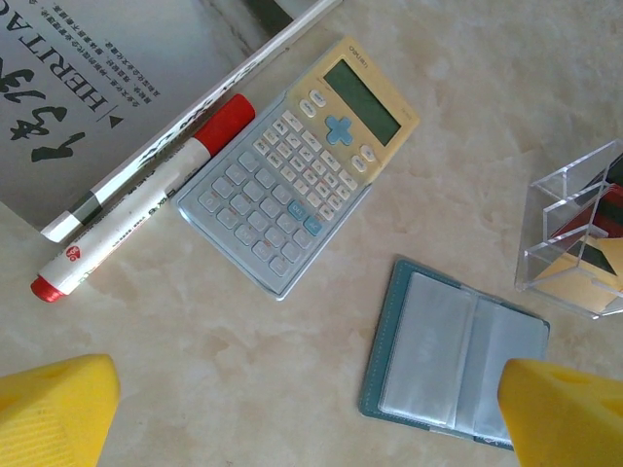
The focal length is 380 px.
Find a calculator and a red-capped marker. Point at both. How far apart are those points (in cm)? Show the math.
Calculator: at (297, 165), depth ~ 22.4 cm
Red-capped marker: at (137, 199), depth ~ 19.0 cm
Difference across the image ~ 8.2 cm
Depth difference = 22.4 - 19.0 = 3.4 cm
Distance = sqrt(difference across the image**2 + depth difference**2) = sqrt(8.2**2 + 3.4**2) = 8.9 cm
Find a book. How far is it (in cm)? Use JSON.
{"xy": [89, 88], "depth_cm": 16.4}
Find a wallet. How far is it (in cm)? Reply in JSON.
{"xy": [458, 361], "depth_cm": 26.7}
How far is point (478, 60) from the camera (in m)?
0.319
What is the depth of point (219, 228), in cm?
20.4
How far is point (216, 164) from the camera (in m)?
0.207
